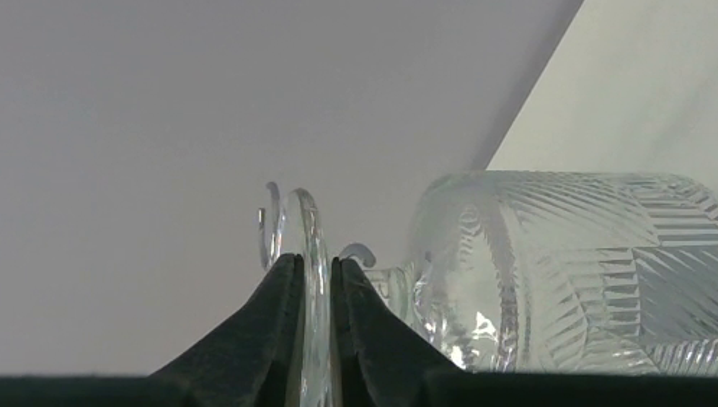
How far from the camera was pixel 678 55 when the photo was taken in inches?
14.46

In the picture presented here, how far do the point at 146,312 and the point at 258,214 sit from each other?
0.618 ft

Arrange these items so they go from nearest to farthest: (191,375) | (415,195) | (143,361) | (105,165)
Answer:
(191,375)
(105,165)
(415,195)
(143,361)

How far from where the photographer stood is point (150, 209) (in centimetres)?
53.1

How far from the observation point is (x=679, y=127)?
0.368 metres

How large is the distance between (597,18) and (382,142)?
0.621 ft

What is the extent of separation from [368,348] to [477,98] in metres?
0.449

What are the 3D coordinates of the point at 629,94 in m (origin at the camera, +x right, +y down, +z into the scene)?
(0.172, -0.070, 0.405)

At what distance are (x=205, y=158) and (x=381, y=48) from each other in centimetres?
16.5

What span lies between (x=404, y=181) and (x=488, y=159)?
78 mm

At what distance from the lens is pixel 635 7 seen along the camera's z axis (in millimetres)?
399

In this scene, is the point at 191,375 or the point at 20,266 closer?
the point at 191,375

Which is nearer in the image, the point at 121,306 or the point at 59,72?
the point at 59,72

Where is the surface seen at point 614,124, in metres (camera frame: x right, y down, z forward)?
(0.167, -0.052, 0.416)

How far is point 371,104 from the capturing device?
0.496m

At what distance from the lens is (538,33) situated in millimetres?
473

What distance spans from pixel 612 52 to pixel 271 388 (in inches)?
15.89

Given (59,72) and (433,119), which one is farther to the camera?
(433,119)

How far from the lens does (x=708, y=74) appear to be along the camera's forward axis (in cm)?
34.8

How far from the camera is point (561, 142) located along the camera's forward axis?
46.9cm

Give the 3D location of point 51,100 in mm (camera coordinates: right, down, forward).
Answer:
(-213, -71, 420)

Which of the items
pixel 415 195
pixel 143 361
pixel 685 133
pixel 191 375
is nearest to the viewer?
pixel 191 375

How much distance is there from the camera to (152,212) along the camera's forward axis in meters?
0.534
